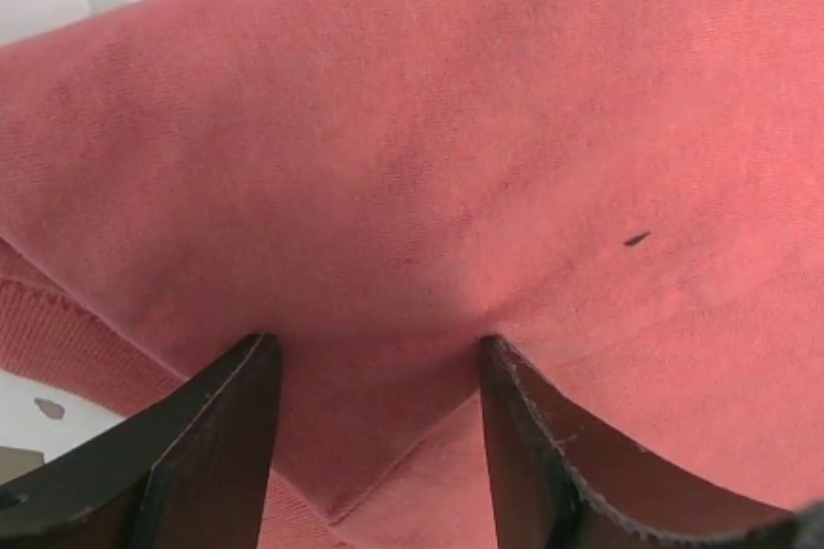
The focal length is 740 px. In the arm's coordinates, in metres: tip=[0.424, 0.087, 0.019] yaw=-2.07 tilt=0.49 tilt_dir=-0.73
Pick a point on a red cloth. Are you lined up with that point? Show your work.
Red cloth: pixel (382, 145)
Where the gripper would land: (374, 326)
Offset right in the image ≈ 0.001 m
Offset up in the image ≈ 0.039 m
Image right, in the arm's axes = (cos(yaw), sin(yaw)) = (cos(-2.07), sin(-2.07)) = (-0.479, -0.878)
Image up, in the arm's axes = (-sin(yaw), cos(yaw)) = (0.878, -0.479)
Move = offset right * image right + offset up * image up = 0.001 * (-0.479, -0.878) + 0.039 * (0.878, -0.479) = (0.034, -0.020) m
New position = tip + move = (0.424, 0.087) + (0.034, -0.020) = (0.458, 0.067) m
Length of the move = sqrt(0.034^2 + (-0.020)^2) = 0.039 m
Lined up (within 0.02 m)? 0.039 >= 0.02, so no
